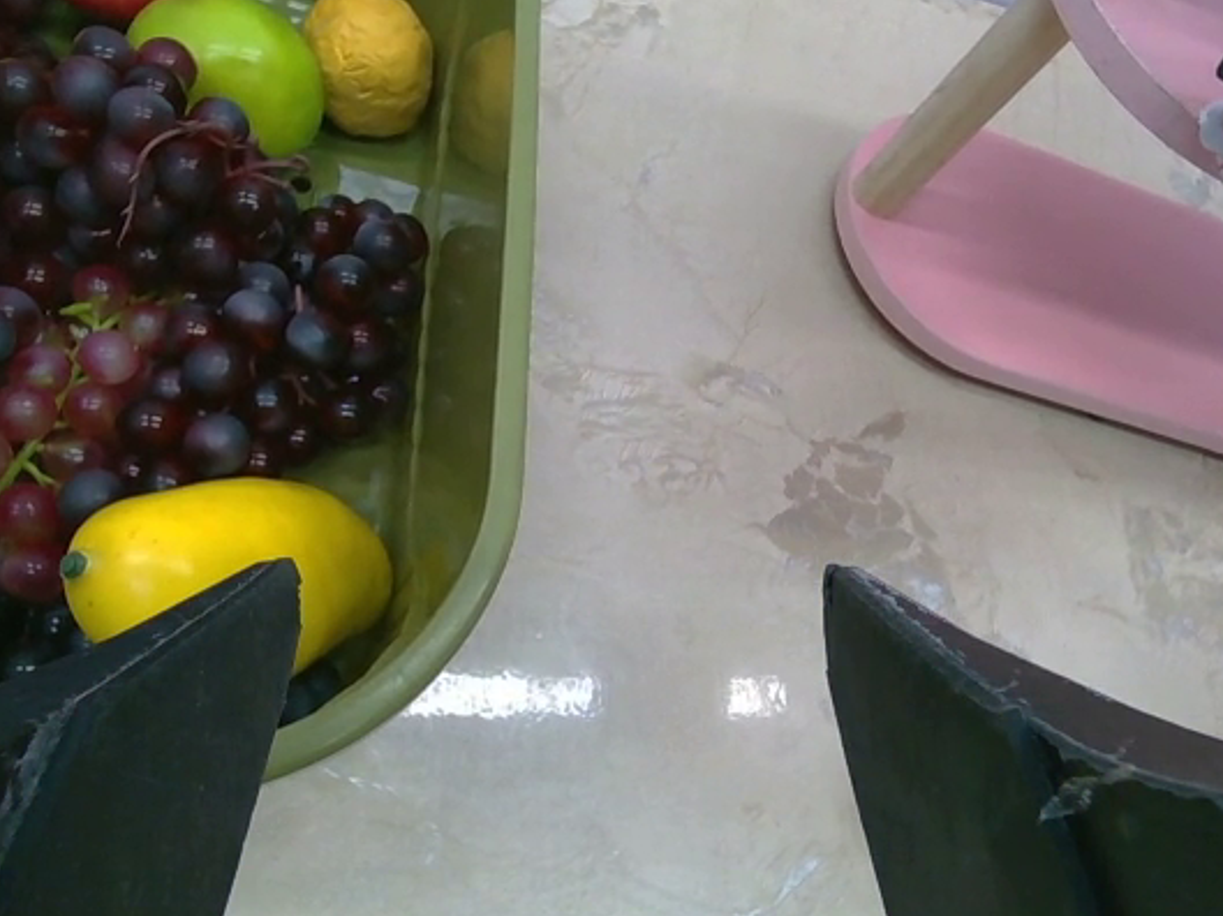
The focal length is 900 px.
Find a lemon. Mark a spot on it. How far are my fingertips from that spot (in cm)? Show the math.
Where the fingertips would meet: at (556, 582), depth ≈ 14.8 cm
Lemon: at (368, 38), depth ≈ 37.2 cm
Forward = object depth - fingertip depth = 37.2 - 14.8 = 22.4 cm
Right of the fingertips ≈ -9.1 cm
Down from the fingertips ≈ -18.8 cm
Distance = √(forward² + right² + down²) = √(22.4² + (-9.1)² + (-18.8)²) = 30.6 cm
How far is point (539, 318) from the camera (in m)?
0.44
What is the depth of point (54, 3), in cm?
35.5
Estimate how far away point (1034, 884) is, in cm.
7.6
